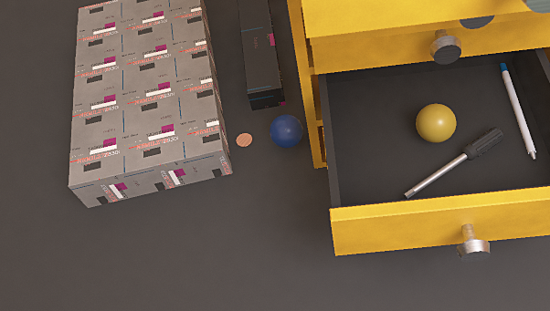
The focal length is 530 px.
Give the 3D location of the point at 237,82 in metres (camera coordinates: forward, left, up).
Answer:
(0.769, 0.053, 0.106)

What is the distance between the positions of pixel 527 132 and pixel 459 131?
6.6 centimetres

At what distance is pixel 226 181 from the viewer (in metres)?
0.68

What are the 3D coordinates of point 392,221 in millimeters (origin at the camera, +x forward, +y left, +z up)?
(442, -97, -55)

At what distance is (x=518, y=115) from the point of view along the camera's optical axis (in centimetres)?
54.2

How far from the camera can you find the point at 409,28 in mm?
399

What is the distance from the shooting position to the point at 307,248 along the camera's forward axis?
61.2cm

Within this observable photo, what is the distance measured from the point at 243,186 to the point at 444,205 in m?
0.30

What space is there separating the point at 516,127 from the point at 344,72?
191 millimetres

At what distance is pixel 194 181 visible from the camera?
26.80 inches

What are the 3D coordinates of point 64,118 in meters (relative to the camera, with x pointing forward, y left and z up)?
(0.779, 0.303, 0.054)

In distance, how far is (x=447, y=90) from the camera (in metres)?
0.58

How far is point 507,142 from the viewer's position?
0.53 meters

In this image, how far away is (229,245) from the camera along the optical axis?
2.063 feet

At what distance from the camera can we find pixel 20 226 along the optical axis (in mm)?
687
